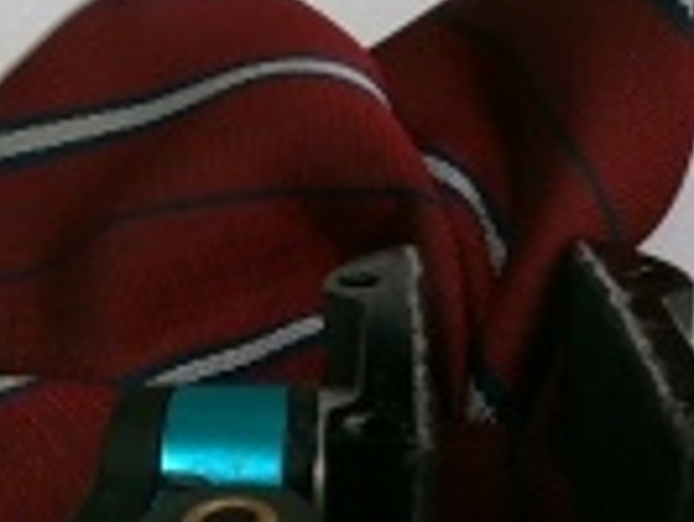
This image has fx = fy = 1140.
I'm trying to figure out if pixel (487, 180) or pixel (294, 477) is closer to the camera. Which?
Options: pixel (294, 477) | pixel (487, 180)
pixel (294, 477)
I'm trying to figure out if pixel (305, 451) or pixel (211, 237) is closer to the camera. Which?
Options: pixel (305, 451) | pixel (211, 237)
pixel (305, 451)
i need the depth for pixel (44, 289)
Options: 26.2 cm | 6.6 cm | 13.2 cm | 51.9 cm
13.2 cm
